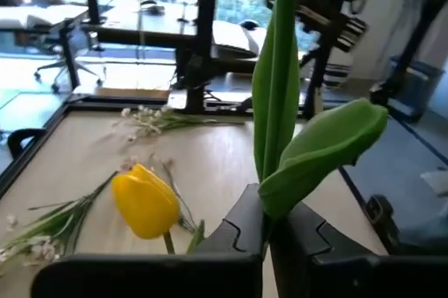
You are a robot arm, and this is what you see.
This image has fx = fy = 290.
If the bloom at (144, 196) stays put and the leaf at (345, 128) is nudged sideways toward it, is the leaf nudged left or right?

Left

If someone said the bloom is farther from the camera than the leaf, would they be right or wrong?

Right

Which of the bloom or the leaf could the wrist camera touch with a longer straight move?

The bloom

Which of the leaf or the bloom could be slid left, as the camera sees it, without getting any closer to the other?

The bloom

